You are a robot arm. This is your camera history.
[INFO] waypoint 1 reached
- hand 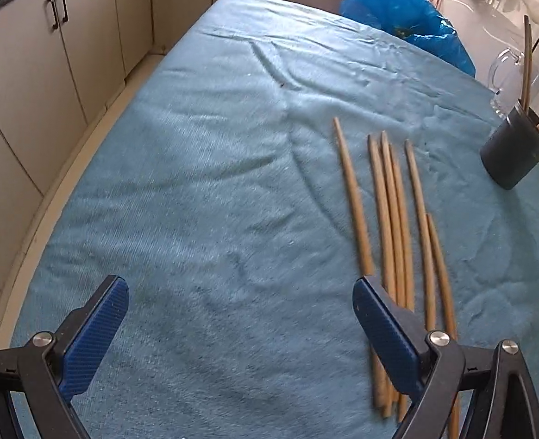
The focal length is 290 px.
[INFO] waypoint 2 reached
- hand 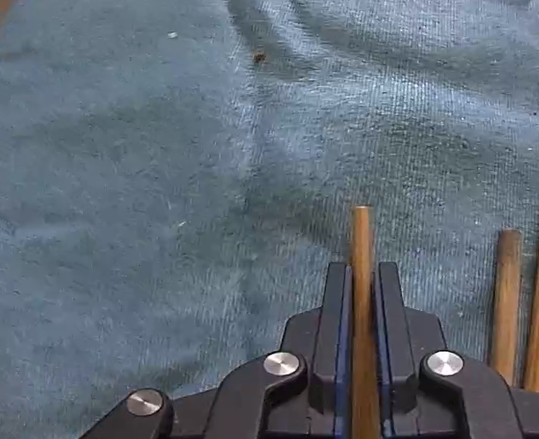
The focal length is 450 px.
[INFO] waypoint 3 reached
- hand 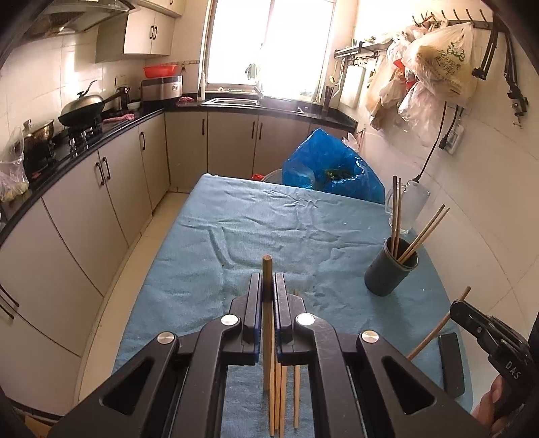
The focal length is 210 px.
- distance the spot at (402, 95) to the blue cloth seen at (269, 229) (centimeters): 91.1
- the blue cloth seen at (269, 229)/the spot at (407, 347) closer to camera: spot at (407, 347)
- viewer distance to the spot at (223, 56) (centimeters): 148.6
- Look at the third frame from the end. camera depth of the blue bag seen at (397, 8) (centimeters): 60.3
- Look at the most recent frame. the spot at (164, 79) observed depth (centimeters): 106.9
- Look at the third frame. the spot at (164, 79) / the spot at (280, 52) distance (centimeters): 111.3
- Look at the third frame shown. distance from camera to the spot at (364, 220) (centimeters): 56.6
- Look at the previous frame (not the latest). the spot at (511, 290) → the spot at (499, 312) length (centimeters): 0.8
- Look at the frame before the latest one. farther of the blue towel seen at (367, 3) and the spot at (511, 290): blue towel seen at (367, 3)
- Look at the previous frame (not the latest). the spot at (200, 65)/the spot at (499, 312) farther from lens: spot at (200, 65)
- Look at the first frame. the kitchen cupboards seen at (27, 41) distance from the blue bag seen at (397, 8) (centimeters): 111.4
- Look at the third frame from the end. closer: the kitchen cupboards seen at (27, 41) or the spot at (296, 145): spot at (296, 145)
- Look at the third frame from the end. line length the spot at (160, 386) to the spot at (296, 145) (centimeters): 20.4
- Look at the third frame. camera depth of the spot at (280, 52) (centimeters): 145.1
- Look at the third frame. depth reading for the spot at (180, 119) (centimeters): 132.0
